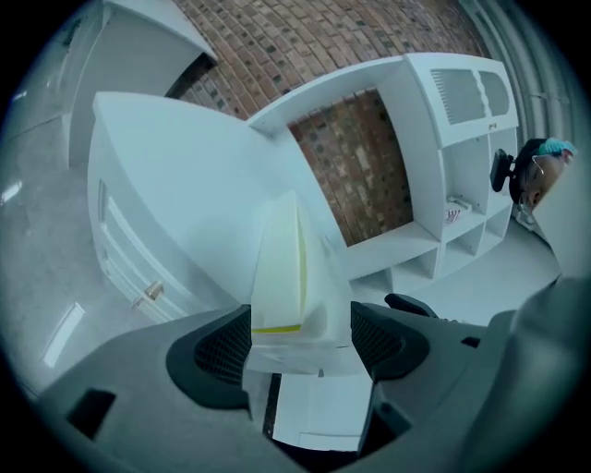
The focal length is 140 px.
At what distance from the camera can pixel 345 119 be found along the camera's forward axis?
48.7 cm

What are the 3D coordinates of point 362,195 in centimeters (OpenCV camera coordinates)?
(34.0, -21.9, 67.0)

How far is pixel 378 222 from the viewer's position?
739 millimetres

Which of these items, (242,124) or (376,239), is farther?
(376,239)

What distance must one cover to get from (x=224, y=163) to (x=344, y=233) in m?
0.732

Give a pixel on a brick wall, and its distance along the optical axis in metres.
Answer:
[351, 158], 0.579 metres

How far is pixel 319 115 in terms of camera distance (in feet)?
1.619

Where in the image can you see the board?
(282, 278)

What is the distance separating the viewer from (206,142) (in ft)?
0.559

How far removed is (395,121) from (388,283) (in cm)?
81.1

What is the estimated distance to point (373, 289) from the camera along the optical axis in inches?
28.89

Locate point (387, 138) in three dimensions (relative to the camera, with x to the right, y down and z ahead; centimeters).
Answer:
(41.9, -46.1, 49.8)

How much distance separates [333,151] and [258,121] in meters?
0.381

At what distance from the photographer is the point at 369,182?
0.628 meters

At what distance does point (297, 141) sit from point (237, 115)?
31.4 centimetres

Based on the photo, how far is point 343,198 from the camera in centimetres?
69.1

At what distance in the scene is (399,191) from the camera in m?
0.627

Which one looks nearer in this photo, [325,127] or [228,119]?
[228,119]
